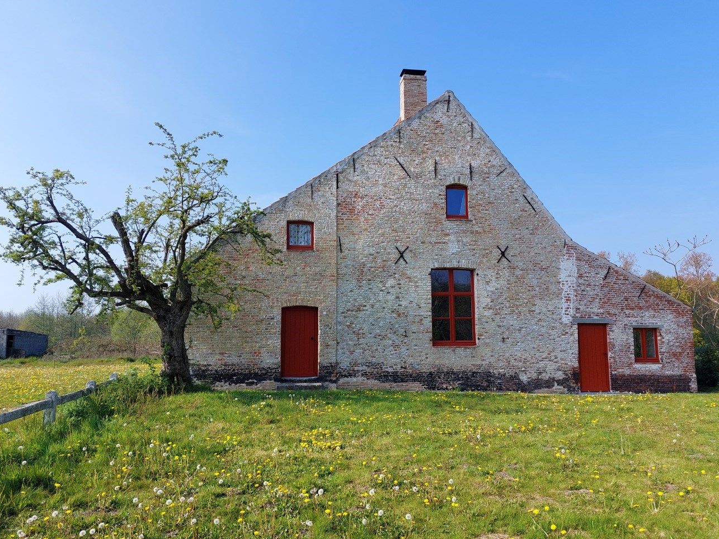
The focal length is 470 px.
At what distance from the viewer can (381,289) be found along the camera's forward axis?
44.9 feet

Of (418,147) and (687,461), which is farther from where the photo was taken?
(418,147)

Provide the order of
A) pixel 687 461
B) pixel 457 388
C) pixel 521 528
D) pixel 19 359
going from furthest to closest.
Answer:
1. pixel 19 359
2. pixel 457 388
3. pixel 687 461
4. pixel 521 528

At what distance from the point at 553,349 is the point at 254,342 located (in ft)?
28.5

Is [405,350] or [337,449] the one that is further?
[405,350]

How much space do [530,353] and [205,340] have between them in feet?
30.4

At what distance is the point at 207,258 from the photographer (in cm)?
1113

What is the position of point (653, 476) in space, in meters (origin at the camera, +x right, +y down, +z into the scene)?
(3.55, 2.50, 5.62)

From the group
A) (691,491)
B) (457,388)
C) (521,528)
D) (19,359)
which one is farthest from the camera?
(19,359)

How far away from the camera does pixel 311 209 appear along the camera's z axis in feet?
45.1

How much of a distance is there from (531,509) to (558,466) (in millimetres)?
1526

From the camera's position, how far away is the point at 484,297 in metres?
13.9

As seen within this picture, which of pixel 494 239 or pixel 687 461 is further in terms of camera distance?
pixel 494 239

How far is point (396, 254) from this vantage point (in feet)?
45.5

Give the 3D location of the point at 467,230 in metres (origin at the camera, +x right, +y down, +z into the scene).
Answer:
(3.25, -1.19, 14.20)

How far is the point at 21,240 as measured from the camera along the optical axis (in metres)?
9.53

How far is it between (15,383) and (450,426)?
15.1 meters

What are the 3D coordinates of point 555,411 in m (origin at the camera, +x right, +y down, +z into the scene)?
(4.13, 2.99, 9.84)

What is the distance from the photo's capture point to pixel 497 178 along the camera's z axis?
1457 cm

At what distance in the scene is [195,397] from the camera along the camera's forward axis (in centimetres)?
959

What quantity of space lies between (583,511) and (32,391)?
14.3m

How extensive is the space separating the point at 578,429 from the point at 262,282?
8.67 meters

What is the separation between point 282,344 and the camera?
1330cm
